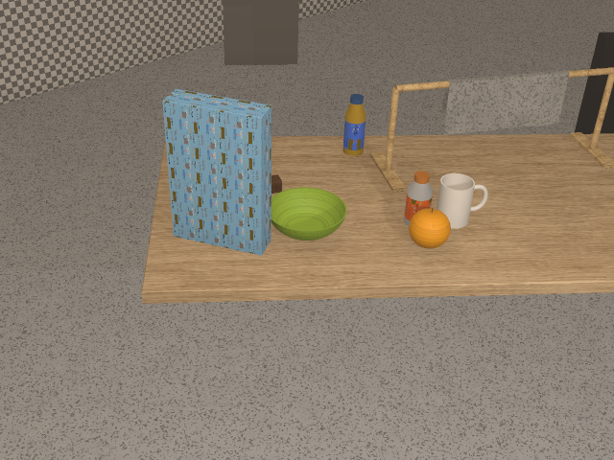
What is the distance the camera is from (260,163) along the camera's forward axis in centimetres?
144.4

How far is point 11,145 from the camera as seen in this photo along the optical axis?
138.62 inches

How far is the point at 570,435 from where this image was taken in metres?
2.260

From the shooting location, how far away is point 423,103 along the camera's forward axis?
13.064 feet

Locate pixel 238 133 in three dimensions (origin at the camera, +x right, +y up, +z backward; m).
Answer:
(-0.122, 0.171, -1.424)

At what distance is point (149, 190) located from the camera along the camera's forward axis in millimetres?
3252

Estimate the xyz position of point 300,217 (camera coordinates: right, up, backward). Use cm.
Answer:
(-1.3, 2.7, -166.9)

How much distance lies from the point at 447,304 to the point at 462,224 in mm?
1101

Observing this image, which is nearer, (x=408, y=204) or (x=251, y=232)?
(x=251, y=232)

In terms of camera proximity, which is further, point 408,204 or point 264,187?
point 408,204

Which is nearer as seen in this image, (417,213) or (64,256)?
(417,213)

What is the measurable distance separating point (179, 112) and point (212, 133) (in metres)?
0.069

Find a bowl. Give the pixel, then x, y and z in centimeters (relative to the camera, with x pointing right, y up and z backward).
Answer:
[307, 213], at (0.1, 3.5, -167.6)

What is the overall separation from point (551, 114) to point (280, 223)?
27.23 inches

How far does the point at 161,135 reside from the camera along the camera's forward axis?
3.633 meters

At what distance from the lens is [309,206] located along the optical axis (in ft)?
5.512

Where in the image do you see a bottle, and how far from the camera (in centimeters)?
(417, 195), 161.0 centimeters

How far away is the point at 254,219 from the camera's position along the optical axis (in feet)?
4.983

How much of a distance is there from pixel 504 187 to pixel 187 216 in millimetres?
718
